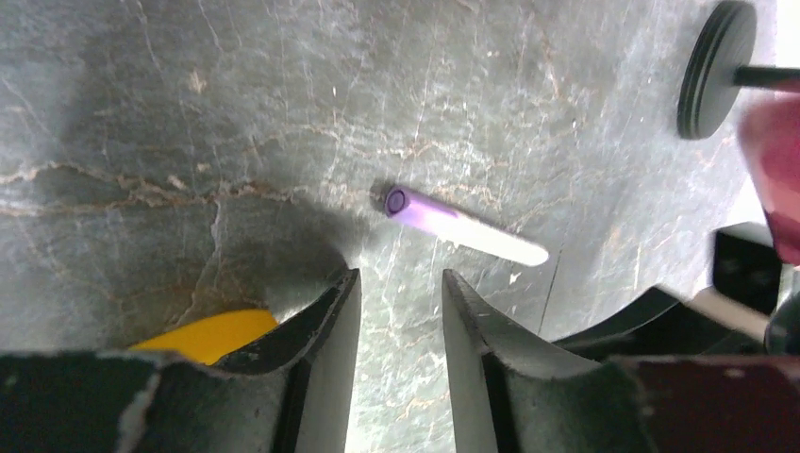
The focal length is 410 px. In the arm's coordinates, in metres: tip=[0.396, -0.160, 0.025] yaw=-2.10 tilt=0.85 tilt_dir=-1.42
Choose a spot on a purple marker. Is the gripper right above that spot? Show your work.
Purple marker: pixel (418, 211)
Going straight down, the gripper lands at: (377, 265)
Gap right in the picture ~ 0.016 m
Gap up in the picture ~ 0.020 m
Picture right, in the arm's axes = (cos(yaw), sin(yaw)) = (cos(-2.10), sin(-2.10)) = (-0.505, -0.863)
Picture up, in the arm's axes = (-sin(yaw), cos(yaw)) = (0.863, -0.505)
Move = gap right * picture right + gap up * picture up = 0.016 * (-0.505, -0.863) + 0.020 * (0.863, -0.505) = (0.009, -0.024) m
Goal = tip + move = (0.396, -0.160) + (0.009, -0.024) = (0.405, -0.184) m
Length of the move = sqrt(0.009**2 + (-0.024)**2) = 0.026 m
Lined up (within 0.02 m)? 0.026 >= 0.02, so no
